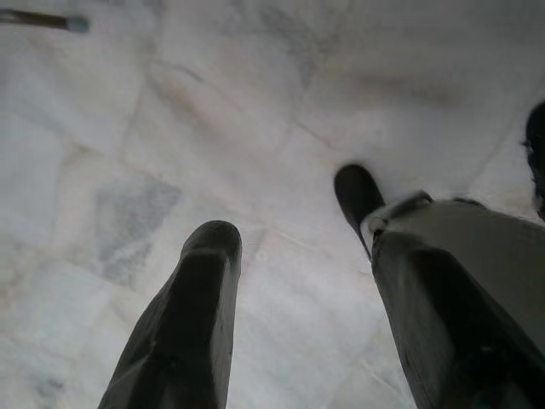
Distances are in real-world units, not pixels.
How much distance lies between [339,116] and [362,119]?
0.040 m

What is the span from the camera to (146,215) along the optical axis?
682 mm

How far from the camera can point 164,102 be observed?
2.091 ft

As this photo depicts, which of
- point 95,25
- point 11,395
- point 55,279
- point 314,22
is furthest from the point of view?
point 11,395

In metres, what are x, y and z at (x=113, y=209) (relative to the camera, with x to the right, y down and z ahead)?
(-0.329, 0.017, 0.691)

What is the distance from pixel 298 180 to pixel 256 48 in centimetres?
24.2

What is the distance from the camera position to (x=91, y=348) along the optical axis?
2.585ft

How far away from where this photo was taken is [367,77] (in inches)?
22.75

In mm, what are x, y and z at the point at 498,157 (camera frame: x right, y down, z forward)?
(374, -73, 571)

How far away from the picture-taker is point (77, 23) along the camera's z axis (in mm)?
632

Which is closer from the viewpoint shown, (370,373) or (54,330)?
(370,373)

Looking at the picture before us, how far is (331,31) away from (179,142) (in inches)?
13.19

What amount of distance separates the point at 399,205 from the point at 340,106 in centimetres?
29.5

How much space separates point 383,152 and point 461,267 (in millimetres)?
554

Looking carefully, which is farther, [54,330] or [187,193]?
[54,330]

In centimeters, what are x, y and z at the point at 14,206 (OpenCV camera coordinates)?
(-57.2, 1.3, 73.9)

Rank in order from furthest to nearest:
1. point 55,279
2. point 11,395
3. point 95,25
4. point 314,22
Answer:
point 11,395
point 55,279
point 95,25
point 314,22

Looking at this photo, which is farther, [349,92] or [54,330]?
[54,330]

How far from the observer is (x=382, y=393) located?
67.6 centimetres

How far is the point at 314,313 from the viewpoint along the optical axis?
665mm

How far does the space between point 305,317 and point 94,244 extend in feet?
1.520

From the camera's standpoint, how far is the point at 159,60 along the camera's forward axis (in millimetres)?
625

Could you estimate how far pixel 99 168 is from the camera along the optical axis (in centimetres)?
68.1
